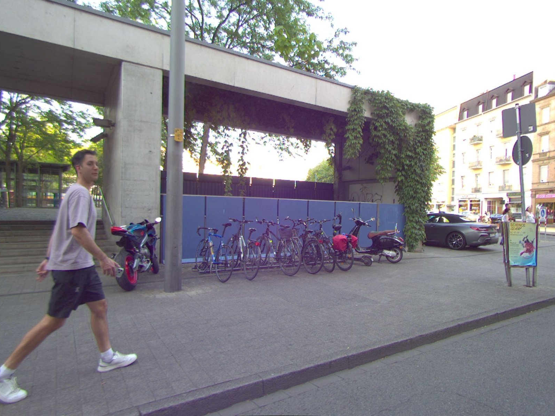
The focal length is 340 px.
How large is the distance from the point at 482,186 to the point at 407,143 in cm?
5167

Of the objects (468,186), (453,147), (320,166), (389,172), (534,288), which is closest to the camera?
(534,288)

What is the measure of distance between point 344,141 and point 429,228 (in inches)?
248

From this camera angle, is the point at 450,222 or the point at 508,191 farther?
the point at 508,191

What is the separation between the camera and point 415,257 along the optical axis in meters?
9.88

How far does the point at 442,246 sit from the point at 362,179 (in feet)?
13.1

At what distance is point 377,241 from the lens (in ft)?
30.0

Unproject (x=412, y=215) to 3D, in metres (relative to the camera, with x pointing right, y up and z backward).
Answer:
(4.69, -0.26, -11.76)

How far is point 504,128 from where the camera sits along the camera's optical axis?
7.27 m

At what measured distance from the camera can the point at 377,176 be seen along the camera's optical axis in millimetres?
11358

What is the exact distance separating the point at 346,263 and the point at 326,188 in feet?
24.3

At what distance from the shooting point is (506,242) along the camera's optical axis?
6881mm

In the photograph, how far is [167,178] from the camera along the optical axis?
5.57 metres

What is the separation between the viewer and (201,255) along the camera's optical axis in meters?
7.58

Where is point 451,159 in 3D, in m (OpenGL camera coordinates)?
(32.87, 8.71, -64.29)

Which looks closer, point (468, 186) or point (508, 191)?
point (508, 191)

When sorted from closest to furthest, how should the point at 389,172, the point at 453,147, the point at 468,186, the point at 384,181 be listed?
the point at 389,172, the point at 384,181, the point at 468,186, the point at 453,147

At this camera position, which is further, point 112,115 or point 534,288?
point 112,115

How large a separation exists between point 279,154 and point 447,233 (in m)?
11.0

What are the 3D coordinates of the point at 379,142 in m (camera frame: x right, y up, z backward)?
(3.28, 2.02, -10.95)

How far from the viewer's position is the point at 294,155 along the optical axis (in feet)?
68.0

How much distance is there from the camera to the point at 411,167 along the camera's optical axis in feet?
38.7

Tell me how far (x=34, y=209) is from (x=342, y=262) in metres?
6.26
